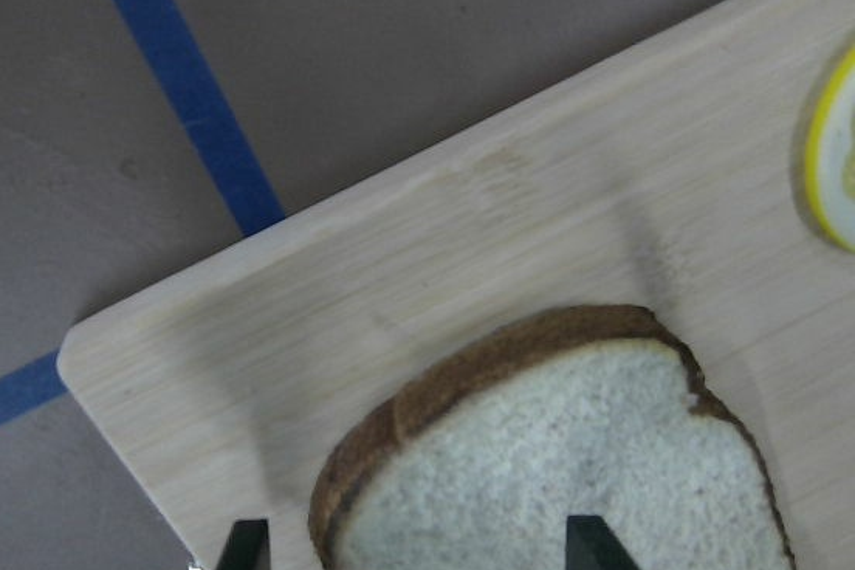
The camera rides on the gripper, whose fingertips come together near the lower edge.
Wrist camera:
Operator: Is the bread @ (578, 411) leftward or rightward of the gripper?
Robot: From what I can see, right.
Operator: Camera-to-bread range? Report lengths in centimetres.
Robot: I'd say 15.2 cm.
